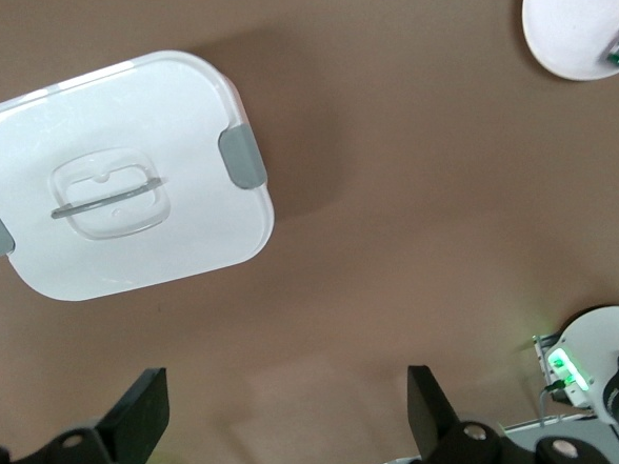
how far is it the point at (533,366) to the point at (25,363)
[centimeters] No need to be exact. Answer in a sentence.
The real-world distance between the point at (533,366) and the point at (25,363) is approximately 95 cm.
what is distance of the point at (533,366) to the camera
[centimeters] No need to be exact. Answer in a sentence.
The range from the camera to the point at (533,366) is 72 cm.
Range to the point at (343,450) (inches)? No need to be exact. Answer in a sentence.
Along the camera's viewing axis, the point at (343,450) is 33 in out.
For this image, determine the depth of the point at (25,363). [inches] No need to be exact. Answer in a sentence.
From where the picture was taken, the point at (25,363) is about 31 in away.
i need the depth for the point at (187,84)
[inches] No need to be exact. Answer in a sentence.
Measured from the camera, the point at (187,84) is 15 in away.
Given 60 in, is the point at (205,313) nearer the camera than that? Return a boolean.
true
